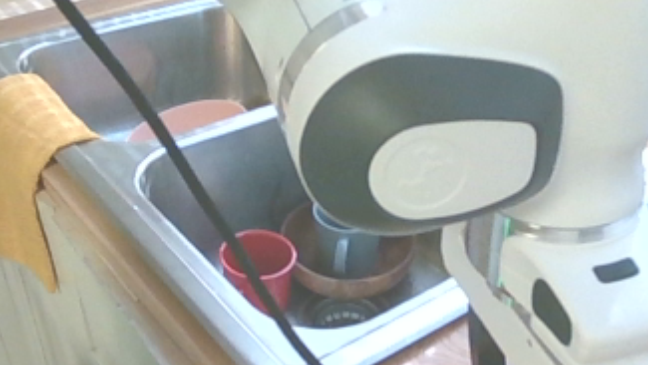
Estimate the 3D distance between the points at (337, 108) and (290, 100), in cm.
4.1
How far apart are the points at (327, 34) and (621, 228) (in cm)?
16.6
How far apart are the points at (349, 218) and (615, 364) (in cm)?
14.2
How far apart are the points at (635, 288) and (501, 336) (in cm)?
11.9
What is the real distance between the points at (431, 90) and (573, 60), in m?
0.064
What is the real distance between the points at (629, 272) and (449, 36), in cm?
14.4
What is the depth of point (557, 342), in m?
0.376
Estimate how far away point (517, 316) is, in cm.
43.8
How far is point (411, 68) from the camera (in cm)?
29.8
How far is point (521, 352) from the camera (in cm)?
44.2
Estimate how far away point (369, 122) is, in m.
0.300
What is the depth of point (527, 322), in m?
0.431
